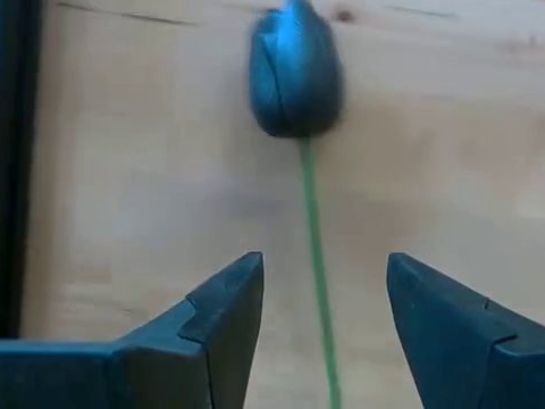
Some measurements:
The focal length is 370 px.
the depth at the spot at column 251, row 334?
approximately 3.5 in
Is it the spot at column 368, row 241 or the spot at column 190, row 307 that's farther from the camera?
the spot at column 368, row 241
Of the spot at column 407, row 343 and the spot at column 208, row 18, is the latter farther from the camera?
yes
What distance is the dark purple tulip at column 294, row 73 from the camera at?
approximately 5.6 in
